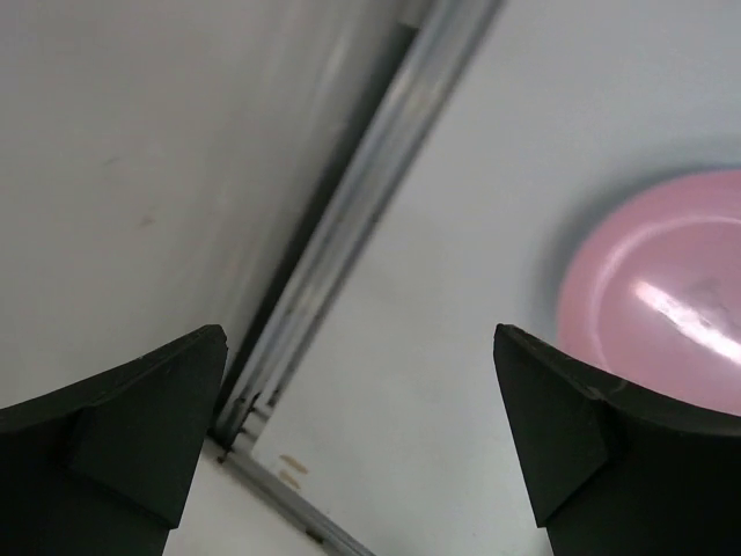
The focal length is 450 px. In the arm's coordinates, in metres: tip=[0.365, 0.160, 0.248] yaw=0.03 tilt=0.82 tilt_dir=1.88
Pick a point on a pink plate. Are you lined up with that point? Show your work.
Pink plate: at (650, 304)
Where the gripper would land if lowered straight down: (449, 274)
Gap right in the image ≈ 0.146 m
Gap up in the image ≈ -0.019 m
Image right, in the arm's axes = (cos(yaw), sin(yaw)) = (cos(0.03), sin(0.03)) = (1.000, 0.030)
Image up, in the arm's axes = (-sin(yaw), cos(yaw)) = (-0.030, 1.000)
Move = gap right * image right + gap up * image up = 0.146 * (1.000, 0.030) + (-0.019) * (-0.030, 1.000) = (0.147, -0.015) m
Target = tip + move = (0.365, 0.160) + (0.147, -0.015) = (0.512, 0.145) m
Length of the move = sqrt(0.147^2 + (-0.015)^2) = 0.148 m
Lined up (within 0.02 m)? 0.148 >= 0.02, so no
